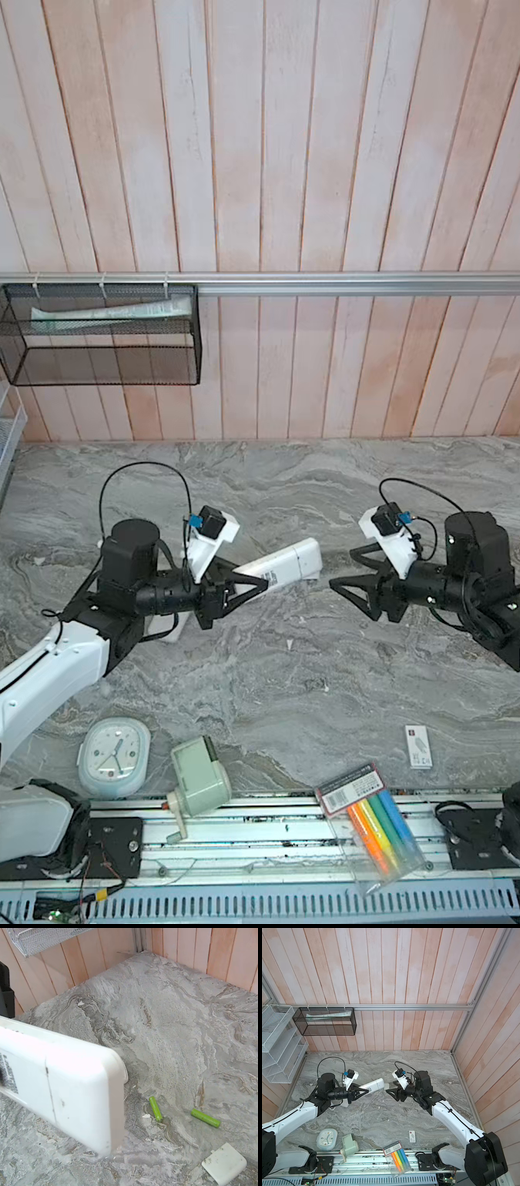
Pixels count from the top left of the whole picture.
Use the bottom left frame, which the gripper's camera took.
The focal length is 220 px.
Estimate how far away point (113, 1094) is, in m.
0.099
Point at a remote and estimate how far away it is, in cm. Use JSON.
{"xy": [59, 1078], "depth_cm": 10.8}
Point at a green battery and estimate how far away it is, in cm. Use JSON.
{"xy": [156, 1107], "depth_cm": 34.8}
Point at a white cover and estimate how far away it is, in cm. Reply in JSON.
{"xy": [224, 1163], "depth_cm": 28.3}
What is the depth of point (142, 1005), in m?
0.543
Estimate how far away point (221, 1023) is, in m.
0.455
